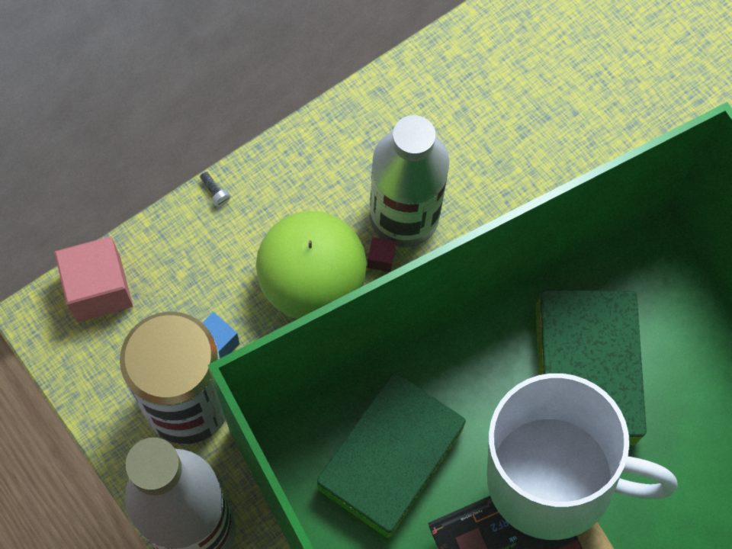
1. Is the block at x=381, y=254 further away from the camera than the can at x=173, y=376?
Yes
2. What's the camera's distance to the bottle at x=408, y=182? Report lengths in millimetres.
922
3. Of the two, the point at x=14, y=379 and the point at x=303, y=437, which one is farther back?
point at x=14, y=379
